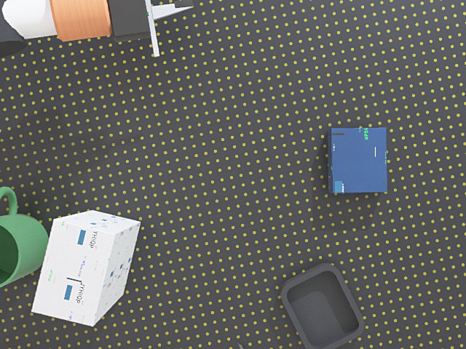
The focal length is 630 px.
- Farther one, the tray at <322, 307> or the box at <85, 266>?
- The tray
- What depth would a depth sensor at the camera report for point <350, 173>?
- Around 79.6 centimetres
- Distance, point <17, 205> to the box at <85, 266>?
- Around 20.6 centimetres
